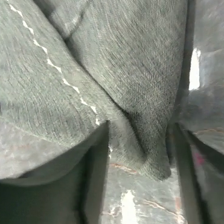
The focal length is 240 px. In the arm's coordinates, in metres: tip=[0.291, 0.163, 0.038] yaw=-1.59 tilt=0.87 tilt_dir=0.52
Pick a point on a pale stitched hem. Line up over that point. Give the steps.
Pale stitched hem: at (57, 67)
Going straight down, the gripper lands at: (148, 125)
Gap right in the picture: about -0.087 m
Gap up in the picture: about 0.037 m
Picture right, in the arm's axes = (cos(yaw), sin(yaw)) = (cos(-1.59), sin(-1.59)) = (-0.019, -1.000)
Picture up, in the arm's axes = (-sin(yaw), cos(yaw)) = (1.000, -0.019)
Move = gap right * picture right + gap up * picture up = -0.087 * (-0.019, -1.000) + 0.037 * (1.000, -0.019) = (0.039, 0.086) m
Target = tip + move = (0.291, 0.163) + (0.039, 0.086) = (0.330, 0.249) m
Distance to move = sqrt(0.039^2 + 0.086^2) = 0.094 m
Lined up already (within 0.02 m)? 0.094 >= 0.02, so no
